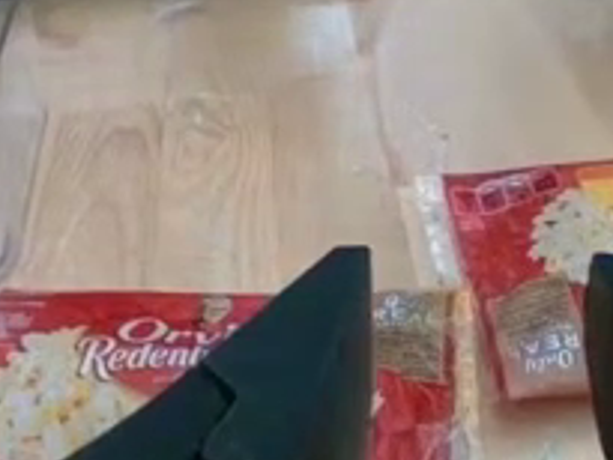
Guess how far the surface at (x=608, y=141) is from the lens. Estimated at 395mm.
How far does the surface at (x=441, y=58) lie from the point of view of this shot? Maybe 456mm.
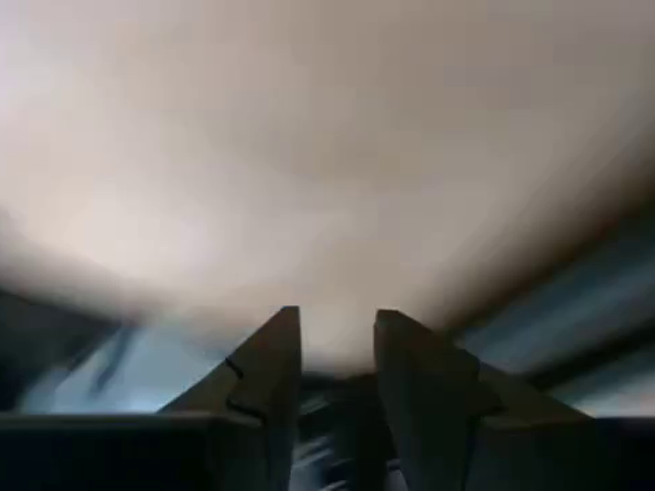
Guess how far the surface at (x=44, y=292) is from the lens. Estimated at 222mm.
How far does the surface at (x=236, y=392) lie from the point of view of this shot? Maybe 63mm.
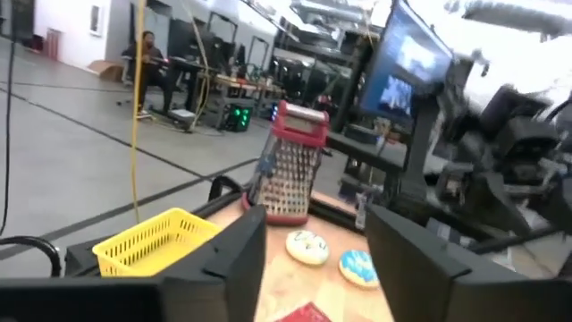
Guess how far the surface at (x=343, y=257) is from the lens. Estimated at 534mm.
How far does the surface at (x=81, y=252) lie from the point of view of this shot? Maybe 755mm.
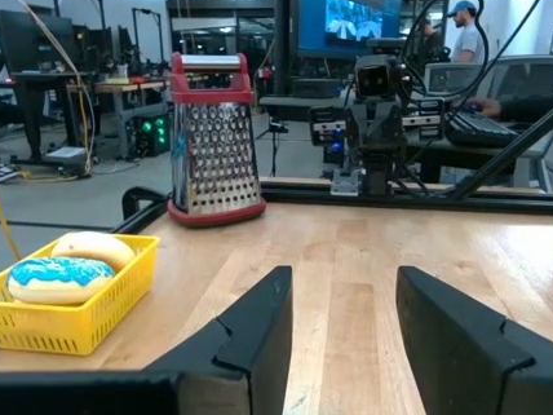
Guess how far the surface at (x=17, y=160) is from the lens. Estimated at 3991mm.
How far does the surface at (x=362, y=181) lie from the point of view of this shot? Maybe 762mm.
